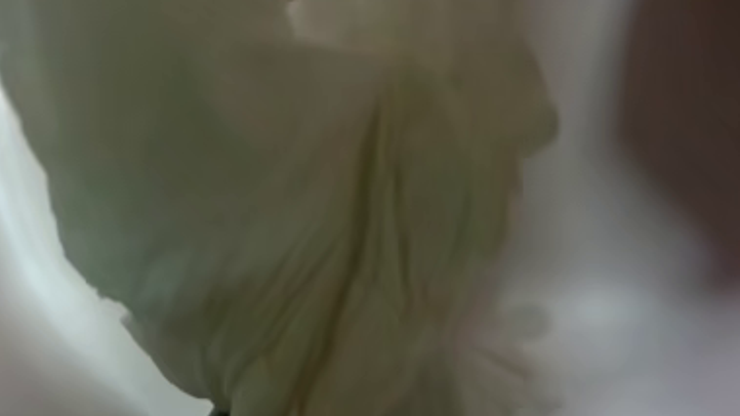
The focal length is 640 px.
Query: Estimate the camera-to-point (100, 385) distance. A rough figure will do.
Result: 99 mm
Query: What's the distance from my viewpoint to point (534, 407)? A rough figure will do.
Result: 107 mm
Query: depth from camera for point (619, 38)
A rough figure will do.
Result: 87 mm
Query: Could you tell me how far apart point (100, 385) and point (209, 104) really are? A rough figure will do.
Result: 50 mm
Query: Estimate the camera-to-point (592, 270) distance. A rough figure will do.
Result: 99 mm
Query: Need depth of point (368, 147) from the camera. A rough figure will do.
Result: 89 mm
